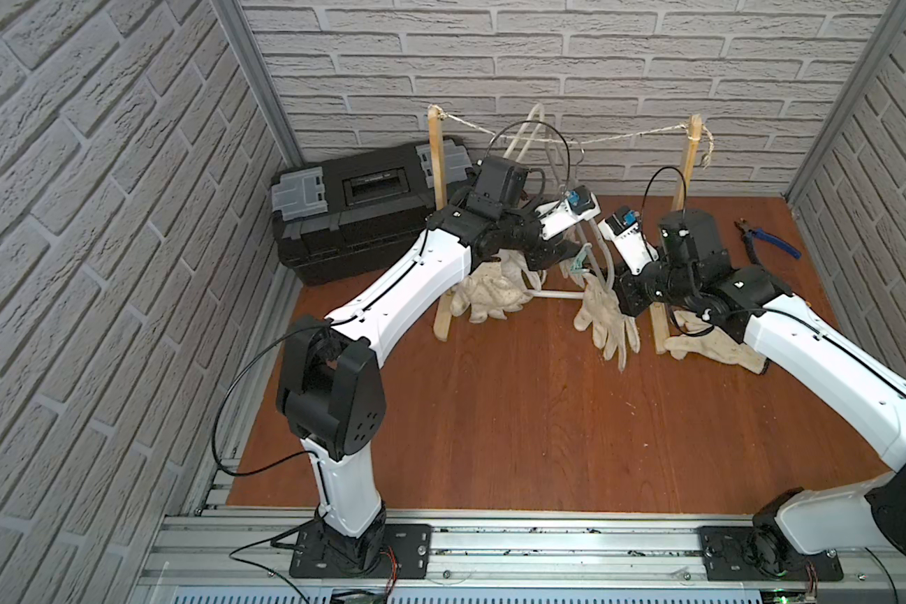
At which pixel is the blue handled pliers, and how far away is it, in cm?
(749, 235), 113.9 cm
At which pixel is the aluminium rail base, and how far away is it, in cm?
(580, 584), 73.2 cm
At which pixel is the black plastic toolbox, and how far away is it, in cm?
(346, 221), 95.0 cm
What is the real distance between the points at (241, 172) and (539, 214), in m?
0.622
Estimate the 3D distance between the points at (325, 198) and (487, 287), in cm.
37.0
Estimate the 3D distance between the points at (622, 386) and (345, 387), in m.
0.587
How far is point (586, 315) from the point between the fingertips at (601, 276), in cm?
14.0
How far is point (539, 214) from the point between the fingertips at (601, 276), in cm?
15.0
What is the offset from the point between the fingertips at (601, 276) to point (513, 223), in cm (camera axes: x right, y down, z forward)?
-13.8, -8.2, -9.2
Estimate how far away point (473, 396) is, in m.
0.912
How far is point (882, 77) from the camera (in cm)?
97.2
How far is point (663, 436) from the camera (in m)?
0.869
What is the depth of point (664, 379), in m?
0.933
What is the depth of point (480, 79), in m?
1.037
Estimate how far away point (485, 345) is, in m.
0.972
